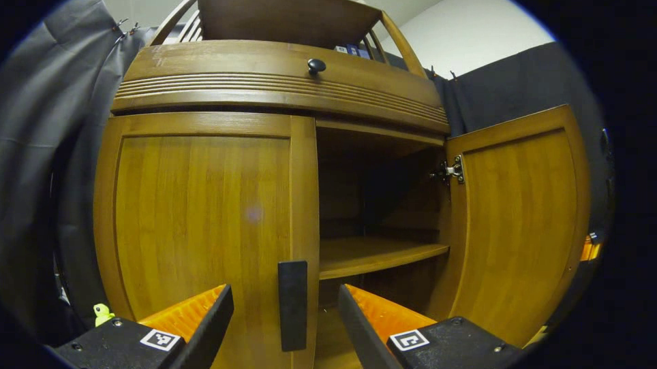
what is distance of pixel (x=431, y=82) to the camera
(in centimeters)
38.2cm

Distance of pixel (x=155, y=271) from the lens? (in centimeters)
16.0cm

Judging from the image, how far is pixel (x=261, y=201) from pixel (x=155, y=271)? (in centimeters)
15.2cm

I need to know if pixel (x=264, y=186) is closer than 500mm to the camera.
yes

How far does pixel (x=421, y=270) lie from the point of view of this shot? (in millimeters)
426mm

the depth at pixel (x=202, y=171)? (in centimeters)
19.8cm

